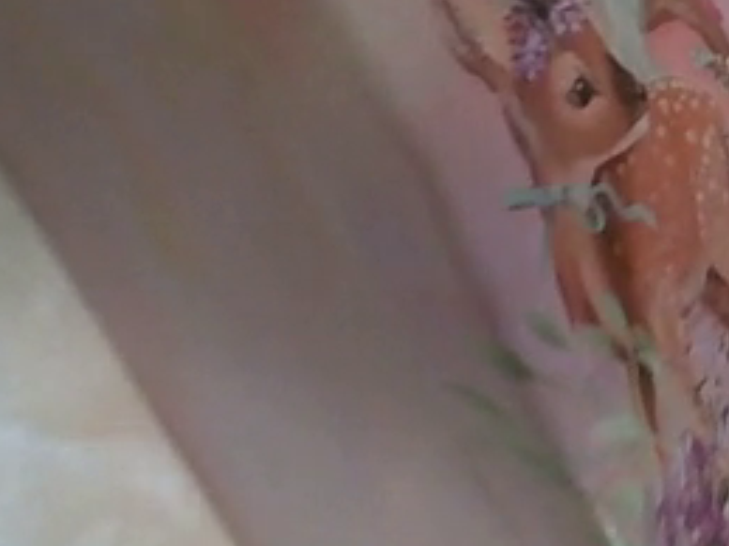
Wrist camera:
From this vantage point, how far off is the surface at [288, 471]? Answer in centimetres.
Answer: 16.2 cm
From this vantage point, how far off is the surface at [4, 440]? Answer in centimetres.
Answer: 16.9 cm
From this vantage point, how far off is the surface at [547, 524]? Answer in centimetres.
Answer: 12.3 cm
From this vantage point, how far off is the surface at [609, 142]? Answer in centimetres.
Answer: 13.1 cm
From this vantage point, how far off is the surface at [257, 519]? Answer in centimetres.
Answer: 17.9 cm
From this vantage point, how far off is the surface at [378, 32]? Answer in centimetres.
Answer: 11.1 cm
